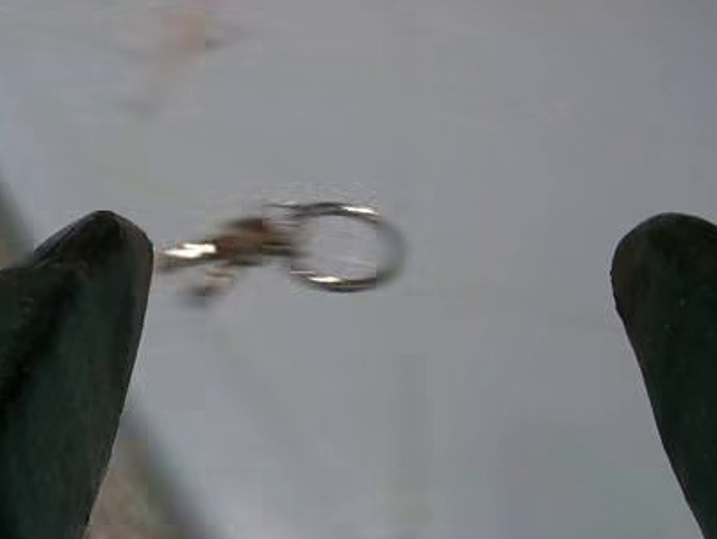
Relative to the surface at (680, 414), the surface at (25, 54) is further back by 9 inches.
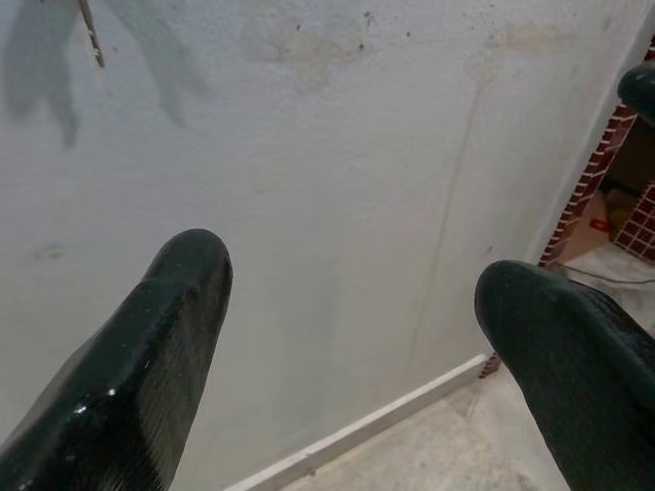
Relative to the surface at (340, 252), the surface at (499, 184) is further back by 4 inches.
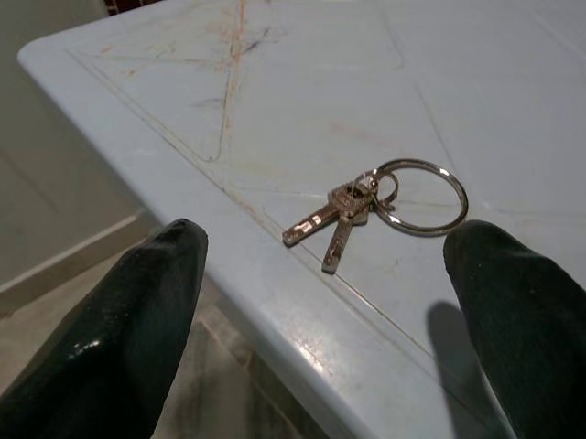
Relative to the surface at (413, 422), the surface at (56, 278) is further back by 32 inches.
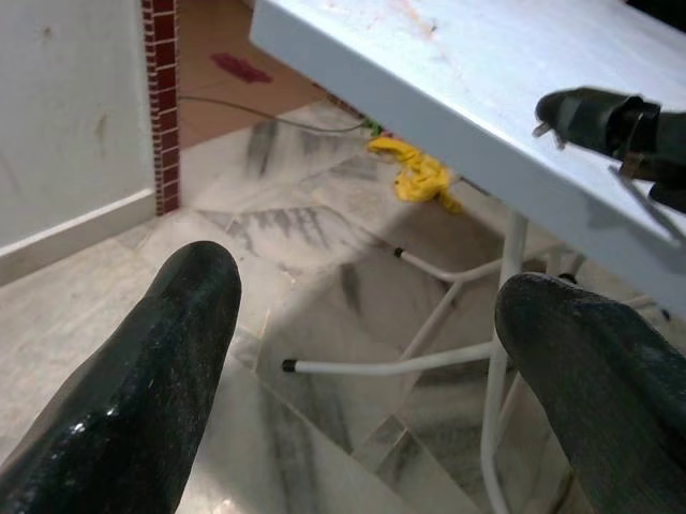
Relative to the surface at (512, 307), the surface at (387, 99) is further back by 9 inches.
